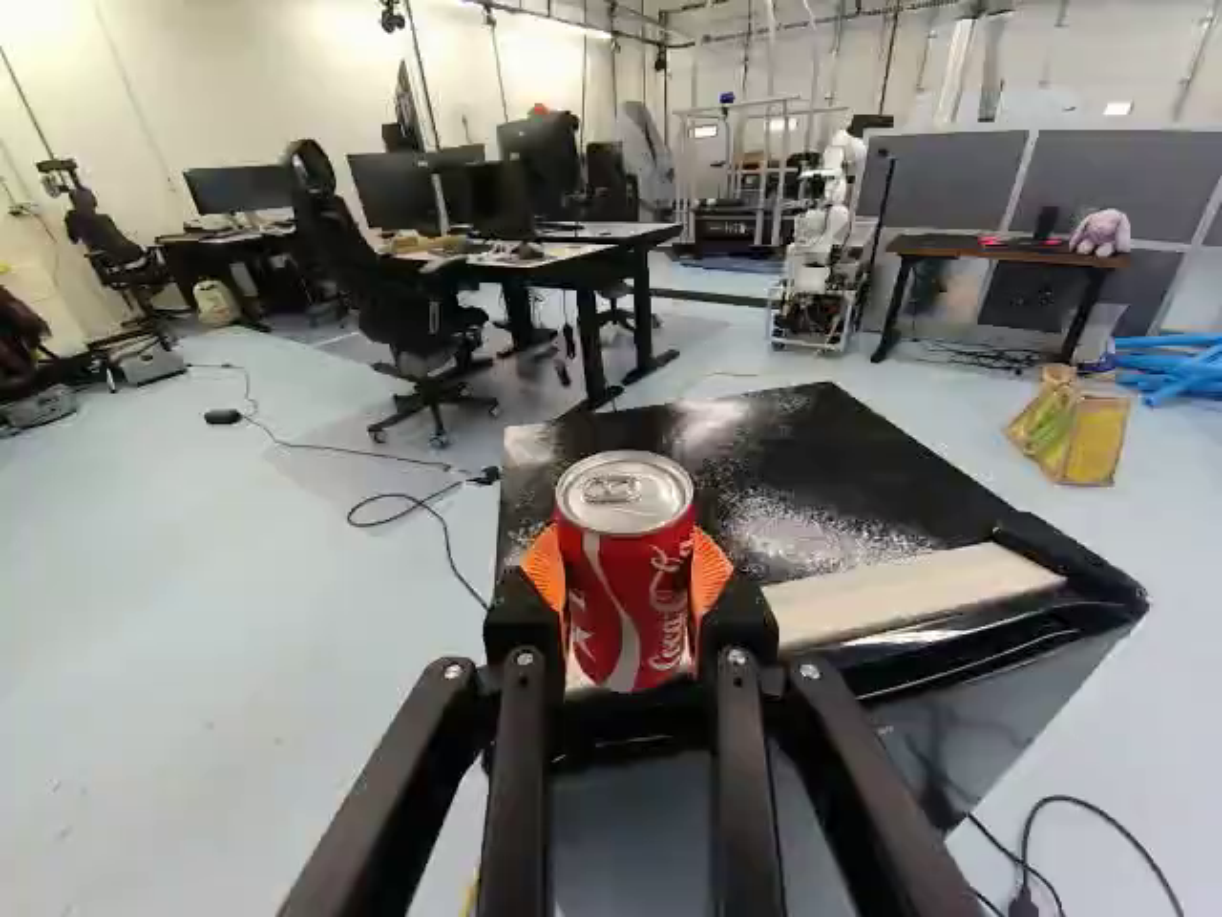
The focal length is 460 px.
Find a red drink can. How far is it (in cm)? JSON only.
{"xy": [627, 575], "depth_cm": 17.7}
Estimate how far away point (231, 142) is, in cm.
424.8
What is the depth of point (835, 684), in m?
0.12
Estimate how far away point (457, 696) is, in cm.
11.8
